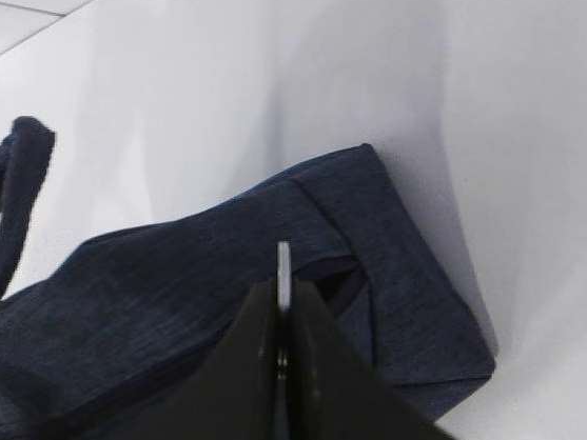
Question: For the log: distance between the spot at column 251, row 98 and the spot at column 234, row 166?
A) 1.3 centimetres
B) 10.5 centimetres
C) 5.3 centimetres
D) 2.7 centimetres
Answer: C

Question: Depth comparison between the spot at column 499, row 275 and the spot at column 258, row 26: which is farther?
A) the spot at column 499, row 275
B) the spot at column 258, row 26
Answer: B

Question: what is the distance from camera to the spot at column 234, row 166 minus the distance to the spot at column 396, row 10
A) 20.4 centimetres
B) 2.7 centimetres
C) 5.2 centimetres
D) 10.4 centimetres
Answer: D

